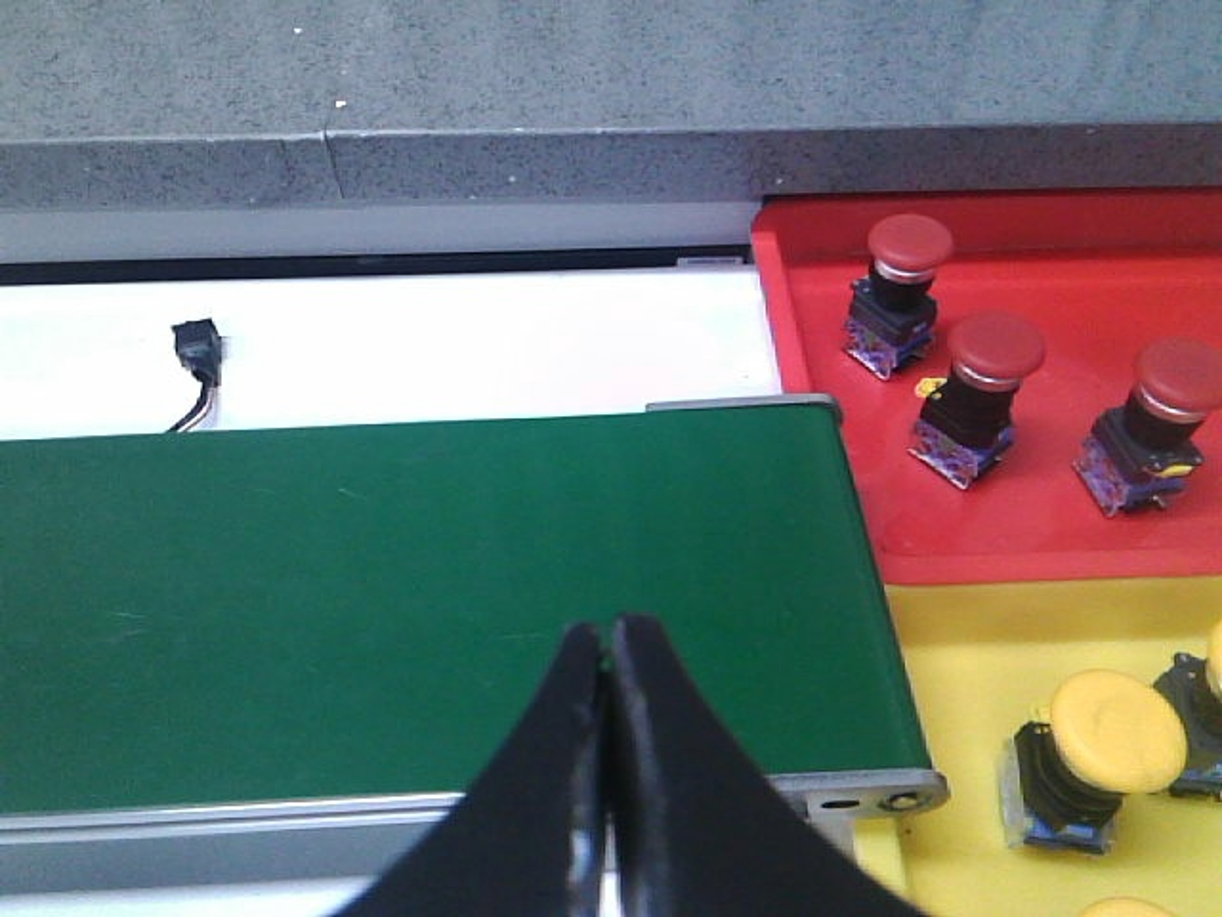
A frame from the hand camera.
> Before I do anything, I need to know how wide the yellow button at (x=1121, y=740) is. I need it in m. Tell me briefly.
The yellow button at (x=1121, y=740) is roughly 0.037 metres across.
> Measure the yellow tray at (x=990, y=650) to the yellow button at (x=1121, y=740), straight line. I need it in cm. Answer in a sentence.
Measured point to point, the yellow tray at (x=990, y=650) and the yellow button at (x=1121, y=740) are 10.0 centimetres apart.
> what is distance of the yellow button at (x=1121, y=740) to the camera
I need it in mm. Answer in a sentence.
Seen from the camera, the yellow button at (x=1121, y=740) lies at a depth of 278 millimetres.
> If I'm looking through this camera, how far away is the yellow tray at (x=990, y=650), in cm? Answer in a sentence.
The yellow tray at (x=990, y=650) lies at roughly 37.8 centimetres from the camera.
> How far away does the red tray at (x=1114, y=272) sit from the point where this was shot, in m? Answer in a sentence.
The red tray at (x=1114, y=272) is at a depth of 0.523 metres.
